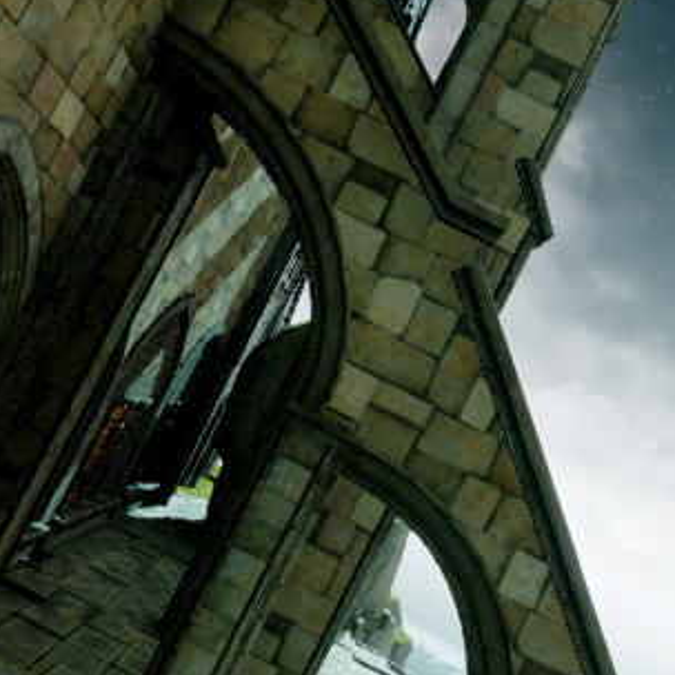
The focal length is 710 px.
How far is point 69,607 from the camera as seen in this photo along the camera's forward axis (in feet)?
36.7

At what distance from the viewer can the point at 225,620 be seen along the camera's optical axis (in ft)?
25.0

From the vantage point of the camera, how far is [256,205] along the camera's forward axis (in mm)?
16641

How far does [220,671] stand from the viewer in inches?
297

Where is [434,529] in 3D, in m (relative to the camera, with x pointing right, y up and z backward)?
(1.09, -2.20, -7.87)

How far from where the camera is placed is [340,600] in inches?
462

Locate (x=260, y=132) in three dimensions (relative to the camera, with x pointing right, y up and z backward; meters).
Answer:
(-0.88, 2.30, -8.35)

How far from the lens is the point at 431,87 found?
12755 mm

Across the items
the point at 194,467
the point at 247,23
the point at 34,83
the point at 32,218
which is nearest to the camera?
the point at 34,83

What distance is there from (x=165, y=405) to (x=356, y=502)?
667cm

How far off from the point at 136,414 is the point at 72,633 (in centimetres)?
540

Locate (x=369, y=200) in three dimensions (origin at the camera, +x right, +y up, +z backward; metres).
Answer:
(0.37, 1.51, -8.24)

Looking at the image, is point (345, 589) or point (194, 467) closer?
point (345, 589)

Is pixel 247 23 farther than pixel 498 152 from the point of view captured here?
No

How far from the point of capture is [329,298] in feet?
26.5

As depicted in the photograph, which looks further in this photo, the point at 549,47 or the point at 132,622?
the point at 549,47

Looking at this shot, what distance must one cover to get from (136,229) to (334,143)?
8.20ft

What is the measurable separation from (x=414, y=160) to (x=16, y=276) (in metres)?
4.55

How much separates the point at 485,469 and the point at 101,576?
8614 mm

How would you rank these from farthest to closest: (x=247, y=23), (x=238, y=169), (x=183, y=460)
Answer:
(x=183, y=460), (x=238, y=169), (x=247, y=23)

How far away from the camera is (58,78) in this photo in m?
6.97

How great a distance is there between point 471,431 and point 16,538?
5.63m

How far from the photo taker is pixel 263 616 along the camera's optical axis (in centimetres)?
780
